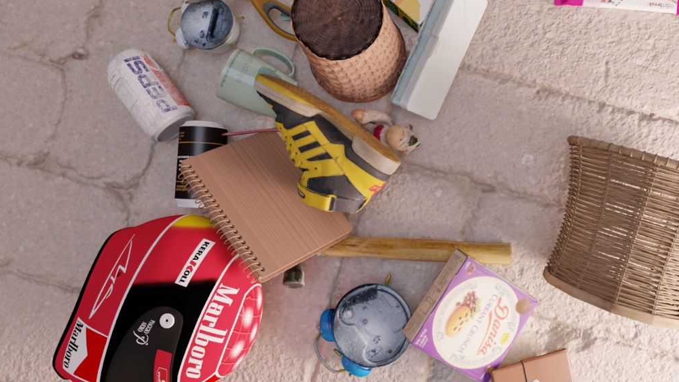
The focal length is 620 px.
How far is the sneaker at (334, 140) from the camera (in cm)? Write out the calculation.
Opposite edges: (255, 78), (390, 177)
Physical size across the view ≈ 23.6 cm
Size in the image = √((390 − 255)² + (177 − 78)²) = 167 px
Distance = focal length × physical size / size in the image = 620 × 23.6 / 167 = 87.6 cm
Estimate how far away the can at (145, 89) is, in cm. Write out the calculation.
Opposite edges: (118, 53), (178, 134)
Physical size across the view ≈ 15.5 cm
Size in the image = √((178 − 118)² + (134 − 53)²) = 101 px
Distance = focal length × physical size / size in the image = 620 × 15.5 / 101 = 95.1 cm
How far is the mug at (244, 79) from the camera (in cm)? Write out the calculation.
Opposite edges: (230, 56), (296, 84)
Physical size across the view ≈ 11.1 cm
Size in the image = √((296 − 230)² + (84 − 56)²) = 72 px
Distance = focal length × physical size / size in the image = 620 × 11.1 / 72 = 95.6 cm
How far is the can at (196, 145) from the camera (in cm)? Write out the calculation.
Opposite edges: (203, 120), (198, 207)
Physical size across the view ≈ 13.3 cm
Size in the image = √((203 − 198)² + (207 − 120)²) = 87 px
Distance = focal length × physical size / size in the image = 620 × 13.3 / 87 = 94.8 cm
